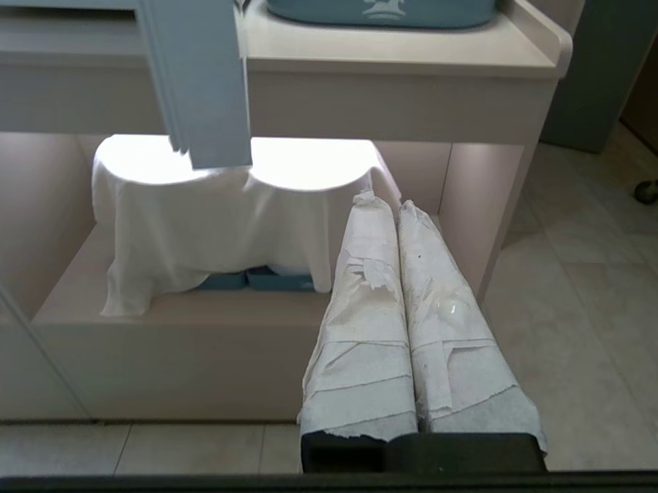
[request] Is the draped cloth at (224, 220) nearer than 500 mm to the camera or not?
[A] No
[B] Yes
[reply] A
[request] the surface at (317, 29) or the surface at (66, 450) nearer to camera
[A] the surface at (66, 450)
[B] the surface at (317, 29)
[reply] B
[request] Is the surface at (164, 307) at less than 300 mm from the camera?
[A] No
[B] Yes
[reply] A
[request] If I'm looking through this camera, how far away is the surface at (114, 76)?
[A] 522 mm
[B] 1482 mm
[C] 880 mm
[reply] A
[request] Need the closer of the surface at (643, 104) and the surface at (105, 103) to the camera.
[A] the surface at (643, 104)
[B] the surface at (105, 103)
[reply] B
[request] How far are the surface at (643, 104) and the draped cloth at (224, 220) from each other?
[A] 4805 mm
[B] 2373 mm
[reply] B
